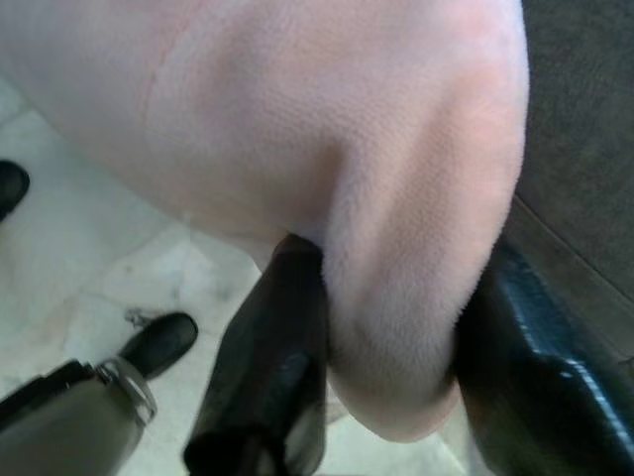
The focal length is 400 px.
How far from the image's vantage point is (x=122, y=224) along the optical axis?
61.4 cm

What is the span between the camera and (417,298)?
0.063 m

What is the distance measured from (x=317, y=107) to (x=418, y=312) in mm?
36

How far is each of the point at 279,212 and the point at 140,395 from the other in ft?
1.049

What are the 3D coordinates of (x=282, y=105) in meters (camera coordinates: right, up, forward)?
(-0.005, 0.020, 0.064)

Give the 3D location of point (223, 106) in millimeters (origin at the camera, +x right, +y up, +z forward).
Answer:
(-16, 21, 69)

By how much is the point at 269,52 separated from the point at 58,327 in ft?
2.214

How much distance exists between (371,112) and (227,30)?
2.9 cm

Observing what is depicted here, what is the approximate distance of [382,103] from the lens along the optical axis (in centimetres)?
6.0

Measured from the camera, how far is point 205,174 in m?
0.078

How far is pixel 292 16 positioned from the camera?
6.3 centimetres

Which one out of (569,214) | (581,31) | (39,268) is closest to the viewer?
(581,31)

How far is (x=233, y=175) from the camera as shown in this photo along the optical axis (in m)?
0.074

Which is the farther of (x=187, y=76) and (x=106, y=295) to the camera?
(x=106, y=295)

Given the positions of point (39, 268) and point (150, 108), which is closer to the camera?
point (150, 108)

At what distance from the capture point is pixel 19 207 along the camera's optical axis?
0.590 meters

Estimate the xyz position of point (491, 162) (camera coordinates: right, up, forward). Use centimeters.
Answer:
(2.7, 1.1, 6.2)

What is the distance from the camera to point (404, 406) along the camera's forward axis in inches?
2.84

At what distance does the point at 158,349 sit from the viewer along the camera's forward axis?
0.544 meters

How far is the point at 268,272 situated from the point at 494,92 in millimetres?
46

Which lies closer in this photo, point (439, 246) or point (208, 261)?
point (439, 246)

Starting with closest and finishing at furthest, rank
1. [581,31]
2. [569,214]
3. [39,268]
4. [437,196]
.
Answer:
[437,196] → [581,31] → [569,214] → [39,268]

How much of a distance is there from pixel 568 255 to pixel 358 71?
368 mm
